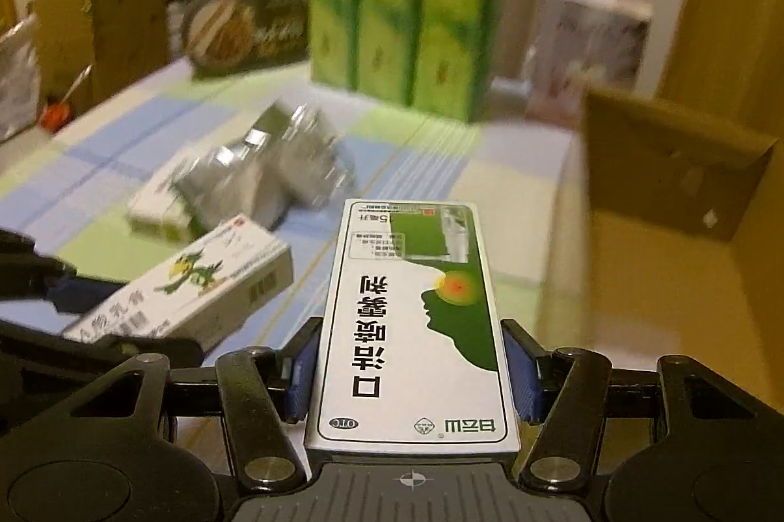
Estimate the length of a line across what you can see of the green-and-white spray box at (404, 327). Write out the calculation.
True size: about 4.8 cm
Edges: (324, 326), (501, 330)
Size in the image = sqrt((501 - 324)^2 + (330 - 326)^2) = 177 px
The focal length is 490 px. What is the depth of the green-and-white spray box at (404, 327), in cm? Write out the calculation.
Depth = focal length * true size / size in the image = 490 * 4.8 / 177 = 13.3 cm
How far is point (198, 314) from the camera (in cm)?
19.5
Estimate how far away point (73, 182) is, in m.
0.426
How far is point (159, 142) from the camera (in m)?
0.503
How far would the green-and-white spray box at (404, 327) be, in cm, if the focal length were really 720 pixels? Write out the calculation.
Depth = focal length * true size / size in the image = 720 * 4.8 / 177 = 19.5 cm
